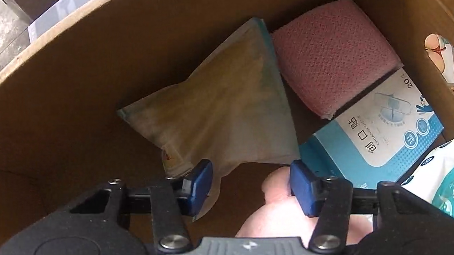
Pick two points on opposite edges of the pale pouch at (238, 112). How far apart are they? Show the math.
True span ≈ 9.6 cm
Edge pixels: (164, 164), (283, 82)
Span in the image = √((283 - 164)² + (164 - 82)²) = 145 px
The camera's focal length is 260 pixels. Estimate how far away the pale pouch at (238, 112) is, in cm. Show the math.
Depth = focal length · true span / span in the image = 260 · 9.6 / 145 = 17.2 cm
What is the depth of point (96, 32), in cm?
9.9
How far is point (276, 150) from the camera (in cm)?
16.6
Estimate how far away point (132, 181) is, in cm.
18.3
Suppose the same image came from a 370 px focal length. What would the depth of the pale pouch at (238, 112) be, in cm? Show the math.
Depth = focal length · true span / span in the image = 370 · 9.6 / 145 = 24.5 cm
